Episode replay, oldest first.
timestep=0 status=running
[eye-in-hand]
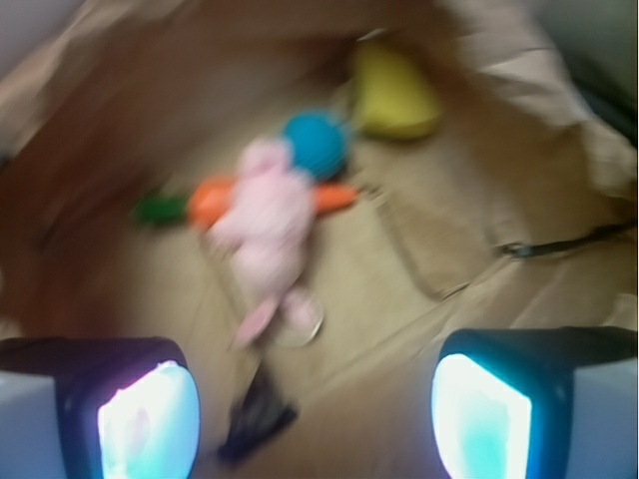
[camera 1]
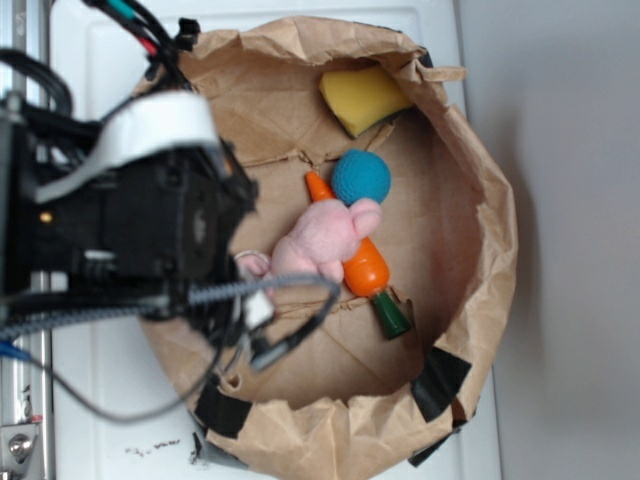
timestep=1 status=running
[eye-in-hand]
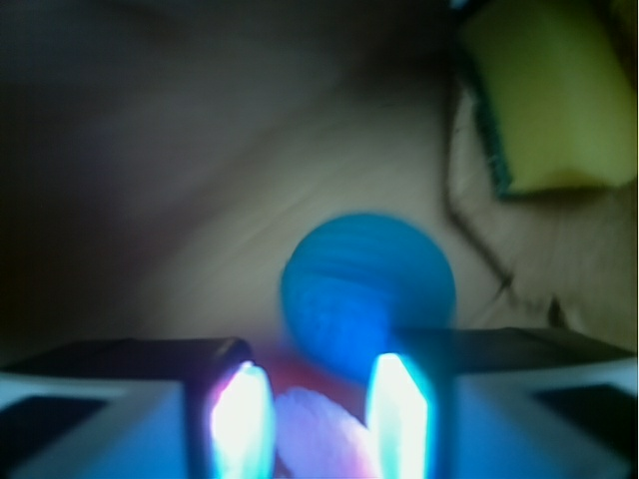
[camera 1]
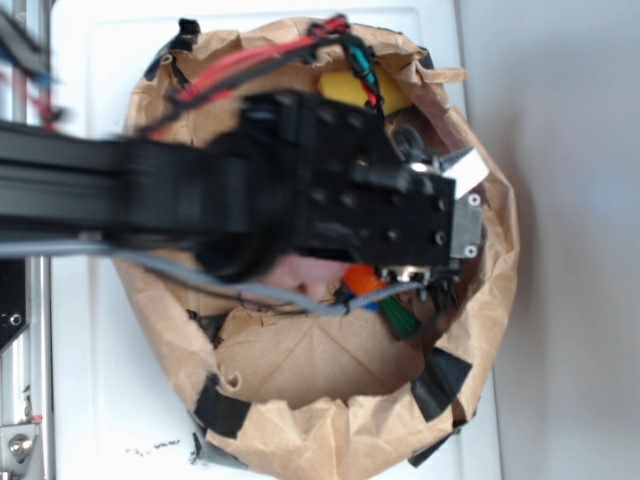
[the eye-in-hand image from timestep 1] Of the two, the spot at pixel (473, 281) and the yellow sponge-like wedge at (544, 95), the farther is the spot at pixel (473, 281).
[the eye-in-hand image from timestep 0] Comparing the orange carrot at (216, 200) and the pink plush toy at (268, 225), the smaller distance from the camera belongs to the pink plush toy.
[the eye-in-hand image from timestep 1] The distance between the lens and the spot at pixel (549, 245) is 10.0 centimeters.
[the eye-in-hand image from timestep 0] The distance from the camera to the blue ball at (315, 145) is 17.7 centimeters.
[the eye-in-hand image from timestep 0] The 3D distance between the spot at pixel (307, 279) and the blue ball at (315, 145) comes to 7.7 centimeters.
